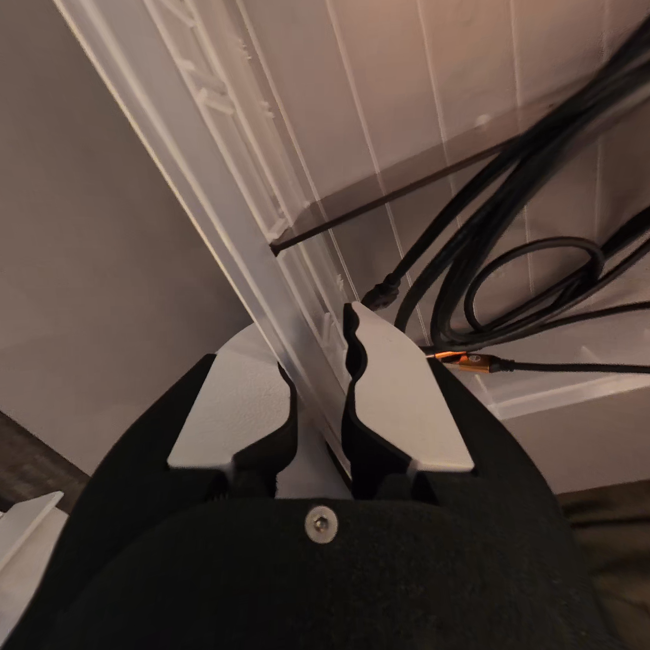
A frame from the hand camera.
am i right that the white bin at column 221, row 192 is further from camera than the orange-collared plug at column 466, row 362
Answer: no
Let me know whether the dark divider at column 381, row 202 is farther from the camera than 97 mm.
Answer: yes
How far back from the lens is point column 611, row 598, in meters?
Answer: Roughly 0.289 m from the viewpoint.
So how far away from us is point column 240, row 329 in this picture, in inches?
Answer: The camera is 7.9 in from point column 240, row 329.
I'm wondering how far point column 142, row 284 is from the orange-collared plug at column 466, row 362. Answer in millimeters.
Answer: It's about 221 mm.
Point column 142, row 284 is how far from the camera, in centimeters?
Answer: Roughly 18.9 cm from the viewpoint.
